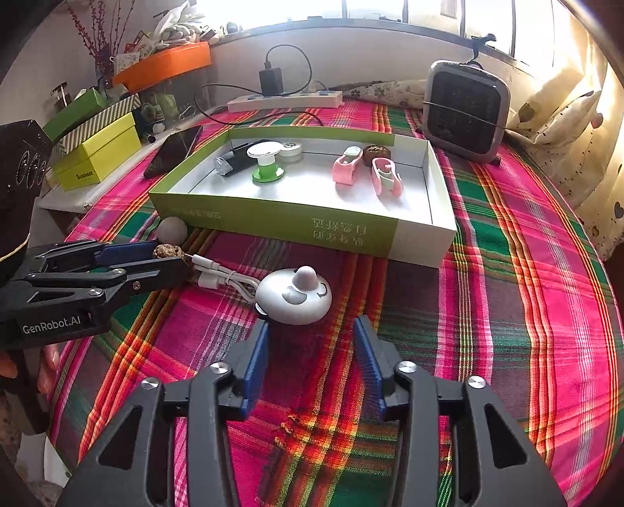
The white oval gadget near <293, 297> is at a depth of 118 millimetres.
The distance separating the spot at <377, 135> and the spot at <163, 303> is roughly 251 millimetres.
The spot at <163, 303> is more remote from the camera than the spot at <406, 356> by 31 millimetres.
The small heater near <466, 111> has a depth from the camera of 211 millimetres.
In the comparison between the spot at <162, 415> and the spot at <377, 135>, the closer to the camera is the spot at <162, 415>.
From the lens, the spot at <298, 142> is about 252 millimetres away.
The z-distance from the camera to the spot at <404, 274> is 148 millimetres.
